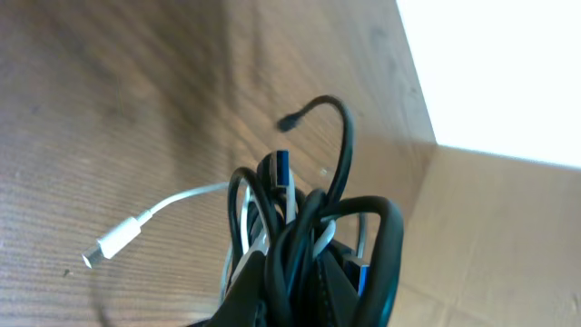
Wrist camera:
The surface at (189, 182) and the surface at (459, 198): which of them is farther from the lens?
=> the surface at (459, 198)
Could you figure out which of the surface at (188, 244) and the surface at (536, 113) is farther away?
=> the surface at (536, 113)
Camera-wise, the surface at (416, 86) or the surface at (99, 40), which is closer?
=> the surface at (99, 40)
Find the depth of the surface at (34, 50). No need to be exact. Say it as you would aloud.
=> fifteen centimetres
